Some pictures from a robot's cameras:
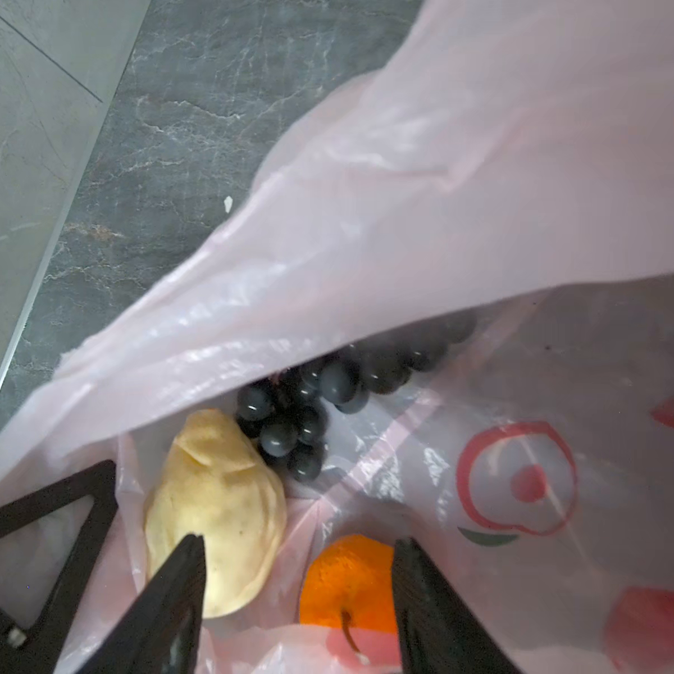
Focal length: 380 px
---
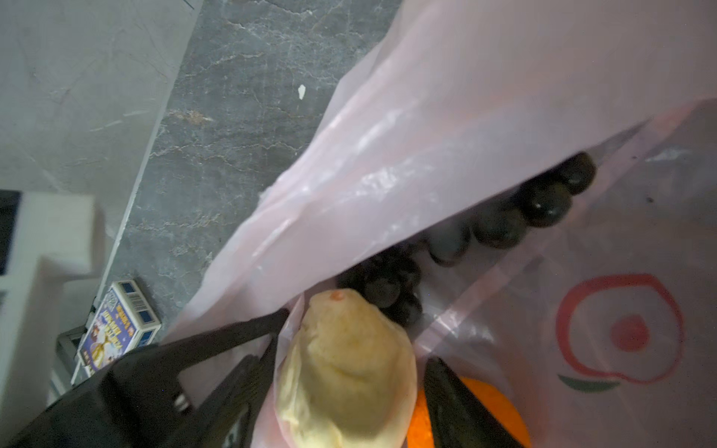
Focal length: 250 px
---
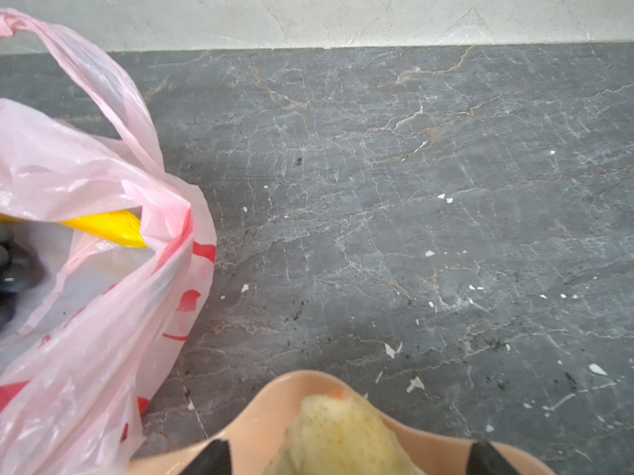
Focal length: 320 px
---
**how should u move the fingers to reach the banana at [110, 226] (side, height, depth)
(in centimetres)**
14.9 cm to the left, 1.9 cm up and 13.4 cm forward.

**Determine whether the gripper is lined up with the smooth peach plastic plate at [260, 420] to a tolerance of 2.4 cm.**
No.

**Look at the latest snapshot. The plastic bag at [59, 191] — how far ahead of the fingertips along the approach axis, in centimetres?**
10.2 cm.

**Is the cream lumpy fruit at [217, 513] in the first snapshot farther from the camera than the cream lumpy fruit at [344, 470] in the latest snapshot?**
Yes.

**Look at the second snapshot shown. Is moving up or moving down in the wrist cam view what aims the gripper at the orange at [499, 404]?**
Down.

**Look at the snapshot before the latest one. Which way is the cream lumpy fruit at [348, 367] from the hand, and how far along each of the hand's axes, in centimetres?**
0.4 cm to the right, 0.7 cm down and 0.5 cm forward.

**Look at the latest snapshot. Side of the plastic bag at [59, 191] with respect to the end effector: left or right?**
Left.

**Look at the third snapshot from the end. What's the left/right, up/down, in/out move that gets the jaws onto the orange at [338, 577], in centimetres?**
1.9 cm to the right, 7.5 cm down and 4.2 cm forward.

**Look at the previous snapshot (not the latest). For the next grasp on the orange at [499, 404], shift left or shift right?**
Right.

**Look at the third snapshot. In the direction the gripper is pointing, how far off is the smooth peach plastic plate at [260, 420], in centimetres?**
3.7 cm.

